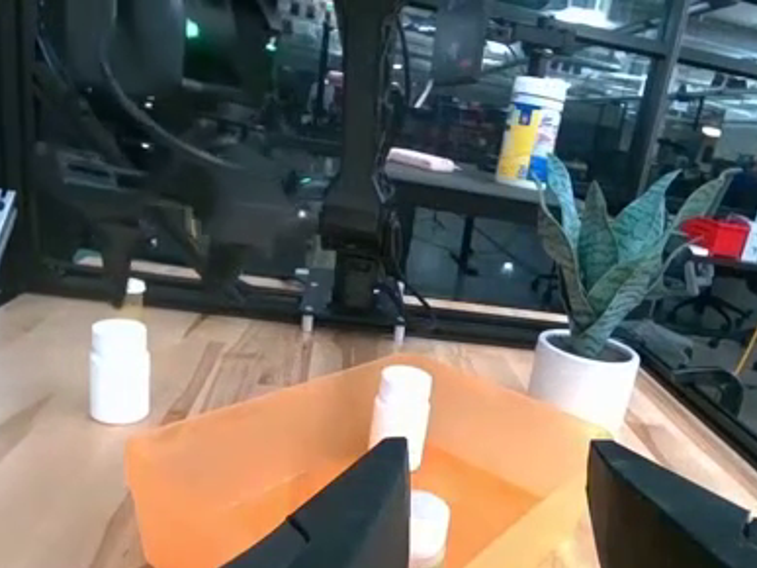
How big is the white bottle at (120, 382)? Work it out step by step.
True size: about 7.5 cm
Edges: (120, 320), (120, 424)
Size in pixels = 424 - 320 = 104 px
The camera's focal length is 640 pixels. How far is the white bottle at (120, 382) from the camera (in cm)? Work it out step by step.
Depth = focal length * true size / size in pixels = 640 * 7.5 / 104 = 46.2 cm
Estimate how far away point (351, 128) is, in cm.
60.8
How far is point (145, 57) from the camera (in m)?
0.329
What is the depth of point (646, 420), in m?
0.630
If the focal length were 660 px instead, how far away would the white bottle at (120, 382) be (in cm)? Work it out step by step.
Depth = focal length * true size / size in pixels = 660 * 7.5 / 104 = 47.6 cm
